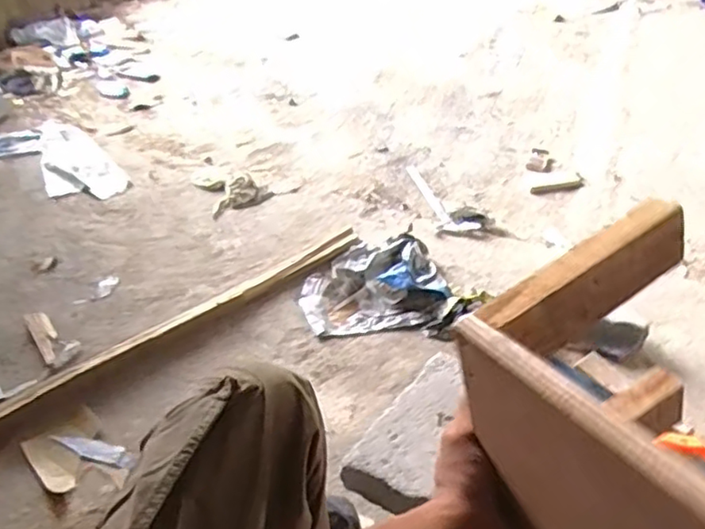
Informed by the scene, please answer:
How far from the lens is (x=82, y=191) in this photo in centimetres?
159.0

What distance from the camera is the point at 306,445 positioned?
515 millimetres

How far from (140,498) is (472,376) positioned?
0.846 feet

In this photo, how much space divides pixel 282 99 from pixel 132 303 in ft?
3.56

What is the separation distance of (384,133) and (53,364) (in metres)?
1.13

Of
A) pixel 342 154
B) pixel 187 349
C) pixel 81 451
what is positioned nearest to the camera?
pixel 81 451

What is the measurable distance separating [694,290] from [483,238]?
1.529 feet

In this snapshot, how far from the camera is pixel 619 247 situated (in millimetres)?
454

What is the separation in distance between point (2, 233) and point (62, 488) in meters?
0.75

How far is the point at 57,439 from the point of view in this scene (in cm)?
105.4

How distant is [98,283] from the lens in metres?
1.36

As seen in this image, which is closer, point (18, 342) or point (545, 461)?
point (545, 461)

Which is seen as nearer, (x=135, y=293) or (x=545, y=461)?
(x=545, y=461)

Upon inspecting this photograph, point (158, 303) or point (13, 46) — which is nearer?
point (158, 303)

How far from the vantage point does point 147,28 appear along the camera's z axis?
8.214 feet

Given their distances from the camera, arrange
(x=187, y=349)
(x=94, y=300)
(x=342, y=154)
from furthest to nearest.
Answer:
1. (x=342, y=154)
2. (x=94, y=300)
3. (x=187, y=349)

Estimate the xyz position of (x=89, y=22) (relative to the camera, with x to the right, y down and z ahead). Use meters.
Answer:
(-1.058, -0.975, 2.578)

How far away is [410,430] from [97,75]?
182.9 centimetres

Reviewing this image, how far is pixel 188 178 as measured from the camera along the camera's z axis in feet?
5.42

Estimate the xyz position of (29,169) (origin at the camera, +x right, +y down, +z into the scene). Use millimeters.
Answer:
(-847, -250, 1691)

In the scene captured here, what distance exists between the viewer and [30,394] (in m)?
1.10

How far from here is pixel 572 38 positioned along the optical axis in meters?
2.54

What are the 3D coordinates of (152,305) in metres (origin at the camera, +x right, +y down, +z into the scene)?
(-0.409, 0.084, 1.302)
